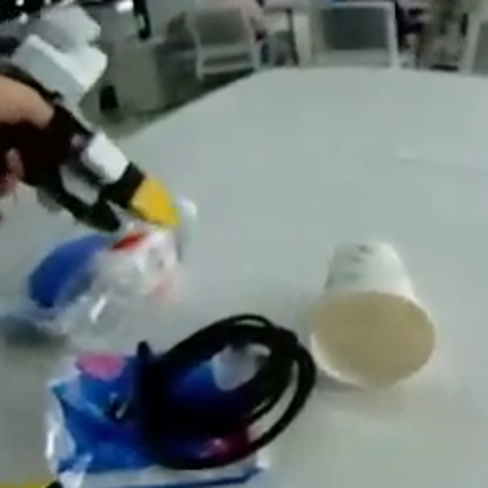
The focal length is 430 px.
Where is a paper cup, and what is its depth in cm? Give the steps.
Location: (372, 329)
Edge pixels: (315, 314), (426, 314)
Apparent size = 426 − 315 = 111 px
Real size ≈ 5.9 cm
Distance from the camera = focal length × real size ÷ apparent size = 430 × 5.9 ÷ 111 = 22.9 cm
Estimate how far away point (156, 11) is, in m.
4.028
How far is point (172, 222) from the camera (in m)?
0.303
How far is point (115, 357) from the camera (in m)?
0.282
